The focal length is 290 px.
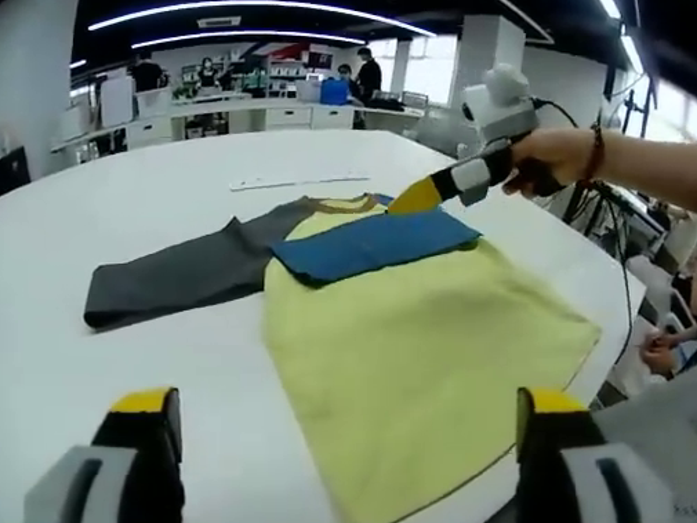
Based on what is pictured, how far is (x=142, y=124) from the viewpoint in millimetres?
1560

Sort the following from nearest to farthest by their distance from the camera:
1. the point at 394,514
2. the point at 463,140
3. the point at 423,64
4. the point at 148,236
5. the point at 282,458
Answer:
the point at 394,514, the point at 282,458, the point at 148,236, the point at 463,140, the point at 423,64

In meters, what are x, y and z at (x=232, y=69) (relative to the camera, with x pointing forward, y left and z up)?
(4.595, 2.315, 3.886)

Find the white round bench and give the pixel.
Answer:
(15, 359)

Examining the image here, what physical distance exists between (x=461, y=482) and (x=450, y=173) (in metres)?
0.27

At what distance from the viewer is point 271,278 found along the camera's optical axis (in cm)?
29.3

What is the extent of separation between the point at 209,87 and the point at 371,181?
5.53 metres

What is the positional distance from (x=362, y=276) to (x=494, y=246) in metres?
0.24

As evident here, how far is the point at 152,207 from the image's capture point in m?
0.42

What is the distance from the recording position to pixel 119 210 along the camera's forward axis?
0.40m

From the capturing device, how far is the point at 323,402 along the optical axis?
0.19 metres

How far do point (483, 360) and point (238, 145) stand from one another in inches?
33.02

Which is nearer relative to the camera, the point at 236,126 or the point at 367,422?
the point at 367,422

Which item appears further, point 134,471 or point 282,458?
point 282,458

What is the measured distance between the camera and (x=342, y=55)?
232.30 inches

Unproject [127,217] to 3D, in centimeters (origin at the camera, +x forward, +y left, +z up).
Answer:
(38.2, 37.0, 7.7)

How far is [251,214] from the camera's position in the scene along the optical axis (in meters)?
0.42

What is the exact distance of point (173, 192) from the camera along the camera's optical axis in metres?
0.47
